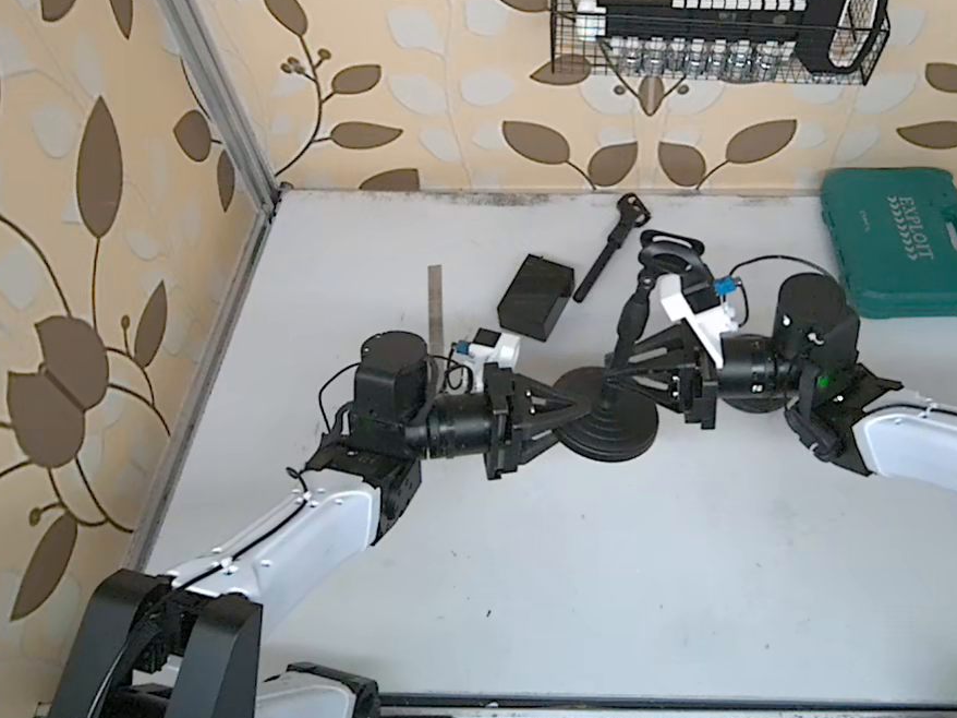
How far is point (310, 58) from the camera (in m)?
1.081
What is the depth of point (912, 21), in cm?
104.0
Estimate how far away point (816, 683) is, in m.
0.801
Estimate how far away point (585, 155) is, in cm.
121.0
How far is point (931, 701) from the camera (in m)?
0.788
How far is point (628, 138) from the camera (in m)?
1.193
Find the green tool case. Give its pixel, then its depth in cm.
(905, 235), 110.7 cm
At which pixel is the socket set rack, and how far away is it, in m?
(835, 21), 0.854 m
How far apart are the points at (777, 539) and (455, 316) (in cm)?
49.6
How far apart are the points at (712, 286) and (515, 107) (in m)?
0.561
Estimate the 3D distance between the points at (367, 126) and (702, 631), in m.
0.814
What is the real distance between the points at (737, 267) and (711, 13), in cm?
30.3
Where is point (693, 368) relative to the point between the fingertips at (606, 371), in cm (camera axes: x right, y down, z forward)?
7.8, -0.8, -3.9
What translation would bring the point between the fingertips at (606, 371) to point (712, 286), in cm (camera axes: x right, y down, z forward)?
9.1, -8.2, -6.8
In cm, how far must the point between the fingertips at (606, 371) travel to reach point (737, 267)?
16.4
